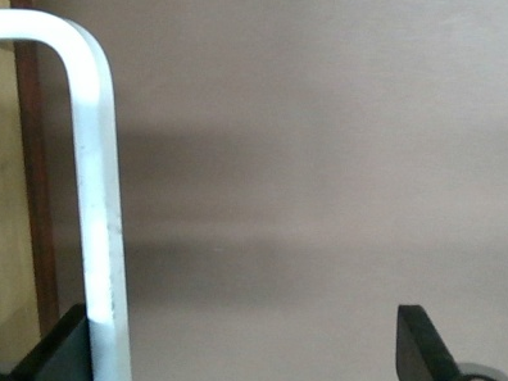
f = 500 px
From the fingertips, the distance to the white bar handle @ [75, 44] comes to 106 millimetres.
